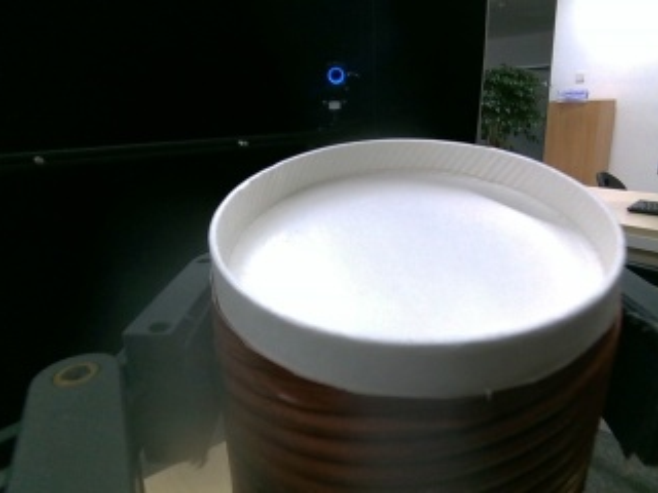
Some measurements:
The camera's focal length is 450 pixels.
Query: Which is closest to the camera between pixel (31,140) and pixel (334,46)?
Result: Pixel (31,140).
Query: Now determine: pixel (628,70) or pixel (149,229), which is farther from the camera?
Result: Pixel (628,70).
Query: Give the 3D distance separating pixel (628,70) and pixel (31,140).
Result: 4.76 m.
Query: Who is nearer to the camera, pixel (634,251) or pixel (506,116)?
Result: Pixel (634,251).
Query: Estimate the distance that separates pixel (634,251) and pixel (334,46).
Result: 1.14 m.
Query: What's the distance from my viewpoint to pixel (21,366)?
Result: 1.21 m.
